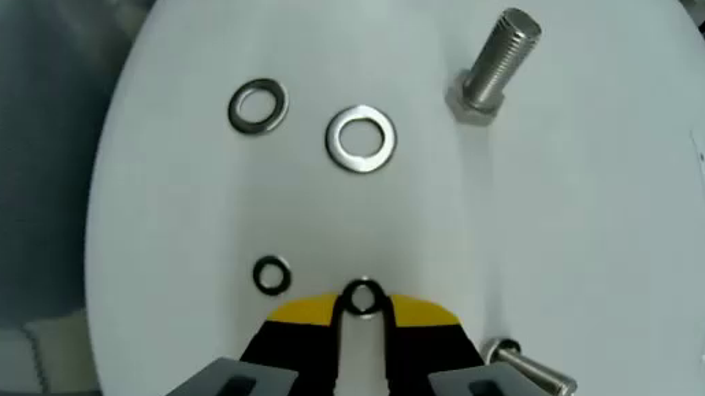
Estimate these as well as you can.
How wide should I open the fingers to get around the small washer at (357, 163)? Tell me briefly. For the small washer at (357, 163), the width is 3.5 centimetres.
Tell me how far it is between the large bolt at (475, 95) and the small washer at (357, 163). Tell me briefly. Going straight from the large bolt at (475, 95) to the small washer at (357, 163) covers 7.0 centimetres.
